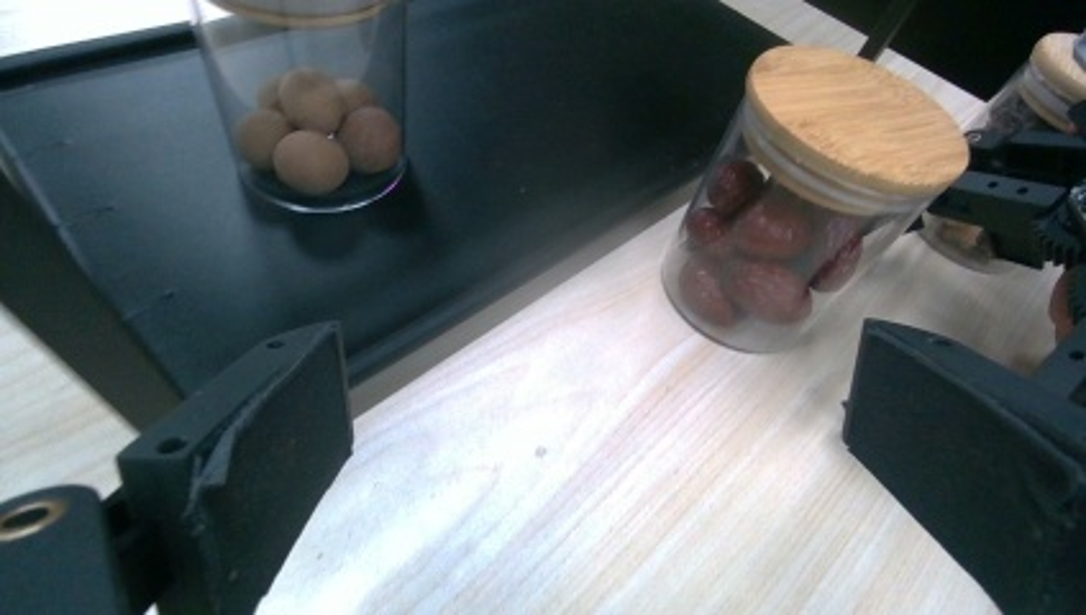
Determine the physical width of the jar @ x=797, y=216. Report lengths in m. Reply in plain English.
0.061 m

